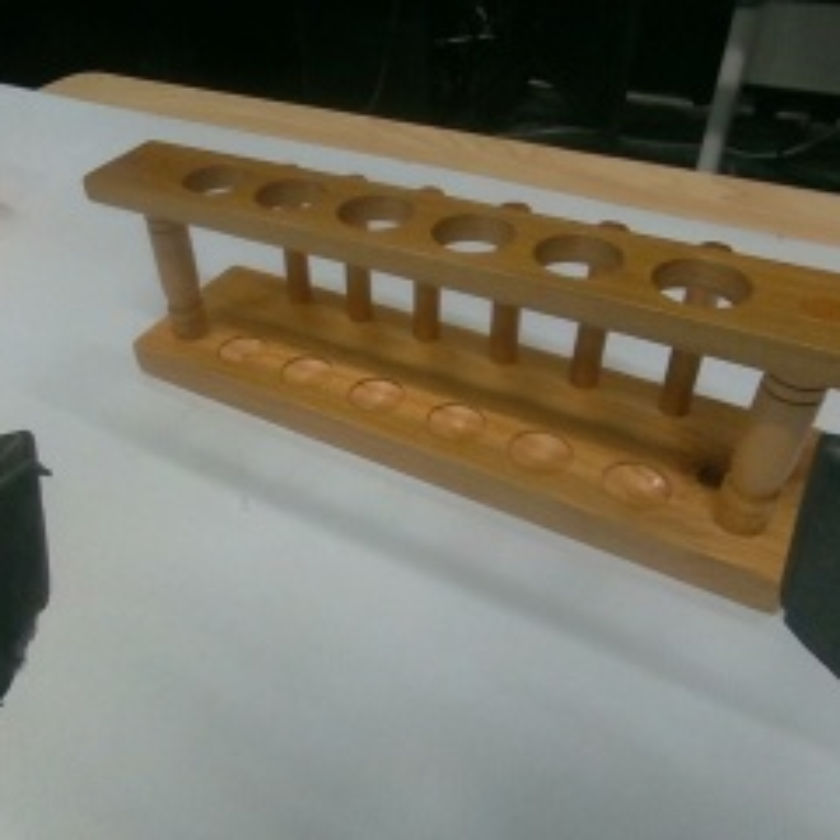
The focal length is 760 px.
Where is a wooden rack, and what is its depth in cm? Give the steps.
Location: (652, 470)
Edges: (449, 489), (513, 209)
Apparent size = sqrt((513 - 449)^2 + (489 - 209)^2) = 287 px
Actual size ≈ 9.0 cm
Distance from the camera = focal length * actual size / apparent size = 760 * 9.0 / 287 = 23.8 cm
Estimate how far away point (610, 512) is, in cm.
22.3
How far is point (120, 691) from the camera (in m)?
0.208
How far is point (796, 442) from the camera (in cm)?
19.0
